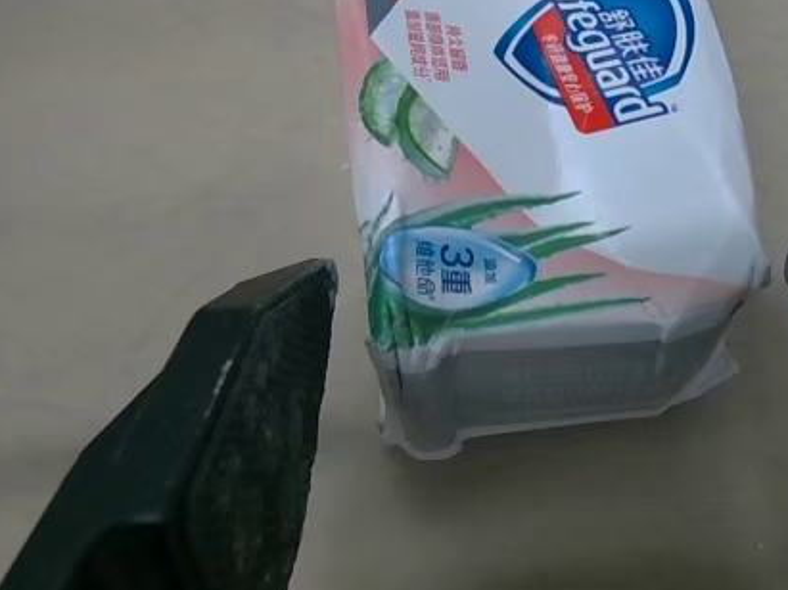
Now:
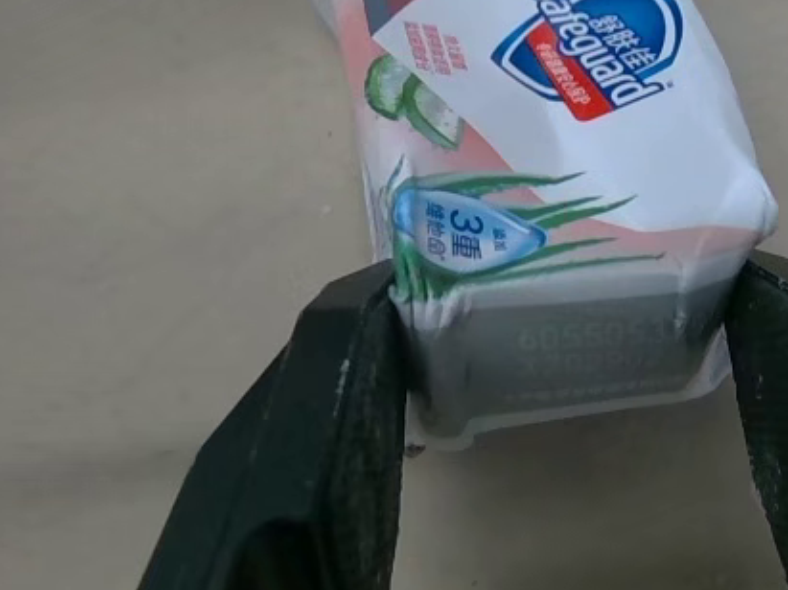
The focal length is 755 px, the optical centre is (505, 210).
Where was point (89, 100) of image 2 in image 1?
[94, 55]
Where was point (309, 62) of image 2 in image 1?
[320, 18]
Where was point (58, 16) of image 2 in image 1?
out of view
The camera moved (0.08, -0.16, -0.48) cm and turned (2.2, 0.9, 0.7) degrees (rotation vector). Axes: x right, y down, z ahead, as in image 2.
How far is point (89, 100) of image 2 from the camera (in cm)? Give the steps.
In image 1: (94, 55)
Lens distortion: small
Without the rotation = (94, 55) rotated by (-2.2, -0.9, -0.7) degrees = (80, 89)
Disparity in y = 89 - 100 = -11 px
Pixels from centre = 89 - 210 = -121 px
Depth = (focal length * move down - pixels from centre * move ahead) / disparity = (755 * (-0.16) - (-121) * (-0.48)) / (-11) = (-120.8 - 58.08) / (-11) = -178.88 / (-11) = 16.3 cm
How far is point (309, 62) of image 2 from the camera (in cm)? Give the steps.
In image 1: (320, 18)
Lens distortion: small
Without the rotation = (320, 18) rotated by (-2.2, -0.9, -0.7) degrees = (307, 50)
Disparity in y = 50 - 62 = -12 px
Pixels from centre = 50 - 210 = -160 px
Depth = (focal length * move down - pixels from centre * move ahead) / disparity = (755 * (-0.16) - (-160) * (-0.48)) / (-12) = (-120.8 - 76.8) / (-12) = -197.6 / (-12) = 16.5 cm
